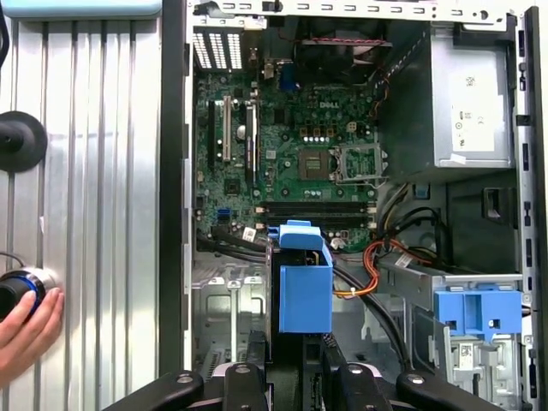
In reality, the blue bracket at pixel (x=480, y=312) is 4.4 cm wide.
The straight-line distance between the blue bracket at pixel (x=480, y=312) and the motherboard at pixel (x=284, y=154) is 28.7 cm.
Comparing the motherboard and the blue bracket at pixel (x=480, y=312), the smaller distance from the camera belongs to the blue bracket.
